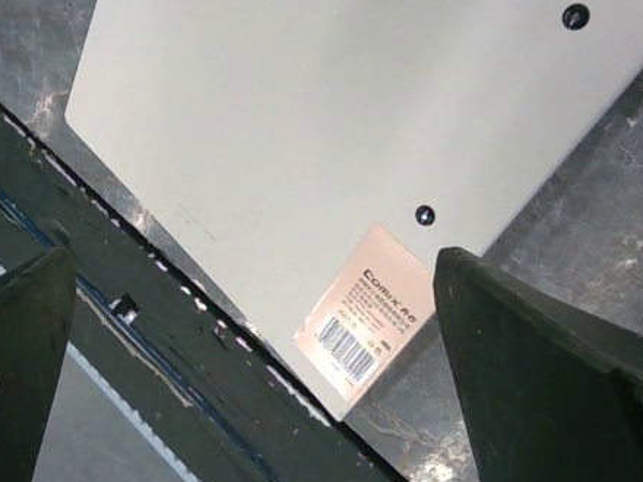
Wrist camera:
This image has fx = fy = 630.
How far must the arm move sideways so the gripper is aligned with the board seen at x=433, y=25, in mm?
64 mm to the right
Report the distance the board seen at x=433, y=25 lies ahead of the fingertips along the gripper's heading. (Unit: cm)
10.7 cm
